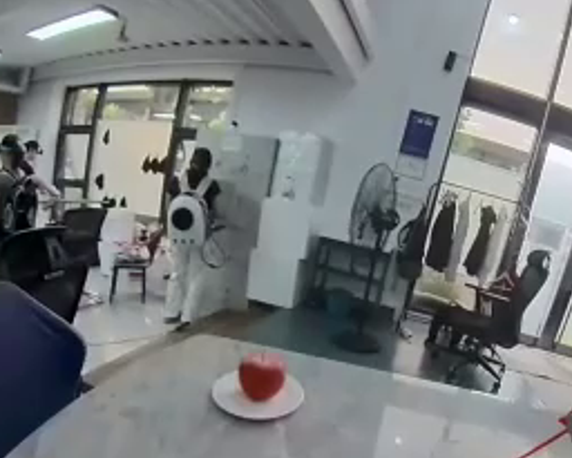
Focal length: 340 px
<question>How far away does the spot at [173, 325] sit from the point where this was shot? Reply in plain English.</question>
<answer>From the lens, the spot at [173, 325] is about 2.99m away.</answer>
<question>Depth check: which is nearer the camera, the spot at [182, 123] or the spot at [477, 226]? Reply in plain English.</question>
<answer>Between the spot at [182, 123] and the spot at [477, 226], the one that comes first in depth is the spot at [477, 226].</answer>
<question>How far does the camera sit from the spot at [318, 244]? Reply in plain English.</question>
<answer>Relative to the camera, the spot at [318, 244] sits at a depth of 3.37m.</answer>
